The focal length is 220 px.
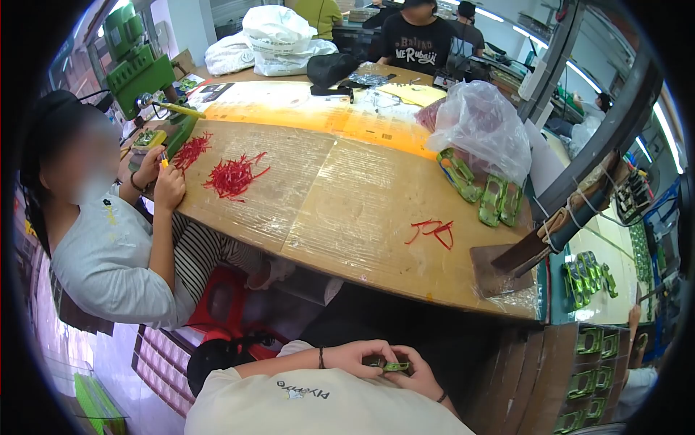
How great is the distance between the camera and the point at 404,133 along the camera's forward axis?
53.4 centimetres

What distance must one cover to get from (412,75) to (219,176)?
79.8 centimetres

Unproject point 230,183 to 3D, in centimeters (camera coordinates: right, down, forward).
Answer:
(-27.2, -9.1, 42.0)

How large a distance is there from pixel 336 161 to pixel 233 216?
0.806ft

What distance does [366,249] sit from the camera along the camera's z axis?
38.0 centimetres

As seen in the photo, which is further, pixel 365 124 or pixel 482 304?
pixel 365 124

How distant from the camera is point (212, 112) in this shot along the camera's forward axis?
1.920ft

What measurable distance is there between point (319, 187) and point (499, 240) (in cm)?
39.2

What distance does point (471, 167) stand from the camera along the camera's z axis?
435 mm

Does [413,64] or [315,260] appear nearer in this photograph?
[315,260]

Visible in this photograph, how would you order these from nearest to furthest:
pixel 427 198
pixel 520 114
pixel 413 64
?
1. pixel 427 198
2. pixel 520 114
3. pixel 413 64

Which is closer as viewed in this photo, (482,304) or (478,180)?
(482,304)

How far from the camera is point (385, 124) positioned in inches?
21.48

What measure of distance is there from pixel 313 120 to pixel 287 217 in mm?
298

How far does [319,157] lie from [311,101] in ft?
0.841

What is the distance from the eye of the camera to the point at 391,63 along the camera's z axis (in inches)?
38.86

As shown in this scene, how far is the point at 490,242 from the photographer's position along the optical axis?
39.6cm

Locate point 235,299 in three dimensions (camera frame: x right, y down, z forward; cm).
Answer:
(-59.6, 36.4, 94.5)

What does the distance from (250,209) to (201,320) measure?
1.774ft

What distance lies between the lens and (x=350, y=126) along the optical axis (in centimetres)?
53.2

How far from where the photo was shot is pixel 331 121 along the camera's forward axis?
54.1 centimetres

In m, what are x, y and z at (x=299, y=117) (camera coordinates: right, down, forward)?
(-0.157, -0.297, 0.549)

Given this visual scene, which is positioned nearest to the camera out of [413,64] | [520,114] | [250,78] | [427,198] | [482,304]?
[482,304]
